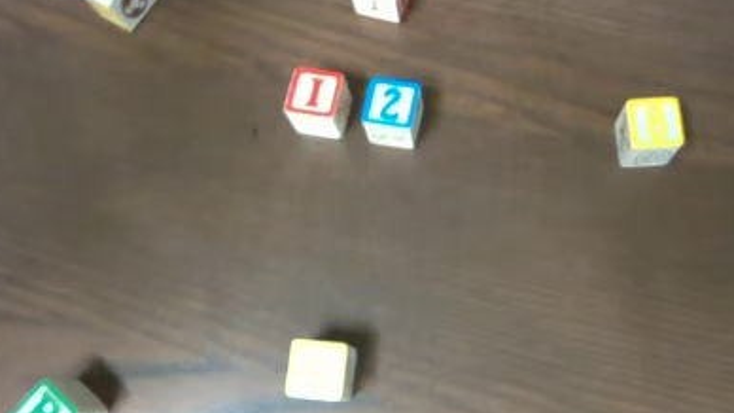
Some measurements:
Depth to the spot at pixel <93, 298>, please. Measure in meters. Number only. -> 0.388
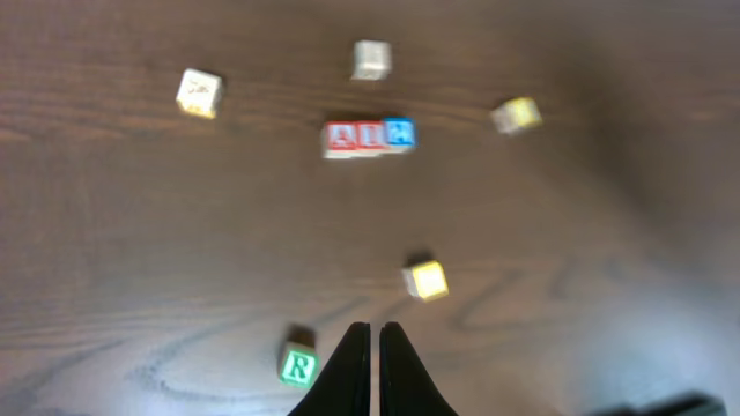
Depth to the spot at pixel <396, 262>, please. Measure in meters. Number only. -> 0.409
